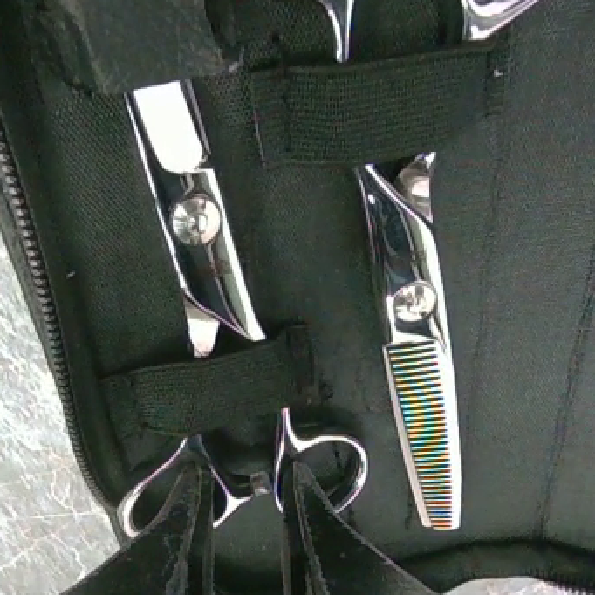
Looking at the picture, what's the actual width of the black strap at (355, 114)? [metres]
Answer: I'd put it at 0.015 metres.
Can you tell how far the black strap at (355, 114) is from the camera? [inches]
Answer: The black strap at (355, 114) sits about 4.2 inches away.
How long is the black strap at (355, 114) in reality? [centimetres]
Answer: close to 3.8 centimetres
